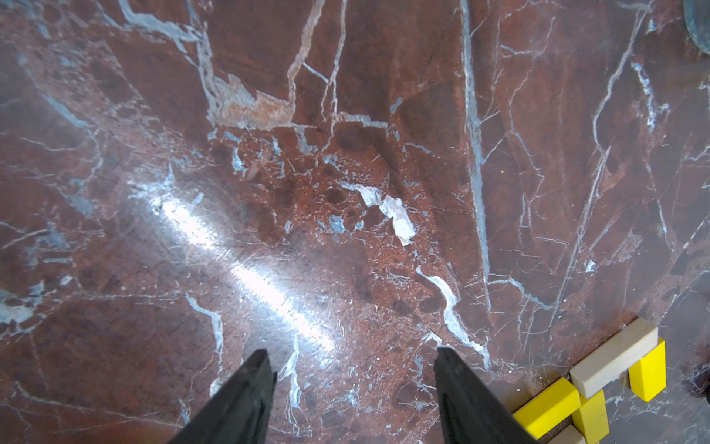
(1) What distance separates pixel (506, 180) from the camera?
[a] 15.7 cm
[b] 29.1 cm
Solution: [a]
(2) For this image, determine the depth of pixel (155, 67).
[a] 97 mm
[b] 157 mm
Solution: [a]
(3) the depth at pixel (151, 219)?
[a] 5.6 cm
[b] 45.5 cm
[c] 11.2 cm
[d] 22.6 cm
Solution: [c]
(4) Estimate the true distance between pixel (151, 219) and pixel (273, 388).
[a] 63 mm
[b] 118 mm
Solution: [b]
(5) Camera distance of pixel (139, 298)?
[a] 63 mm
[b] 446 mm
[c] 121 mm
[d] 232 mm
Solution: [c]
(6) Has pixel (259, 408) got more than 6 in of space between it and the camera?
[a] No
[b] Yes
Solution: [a]
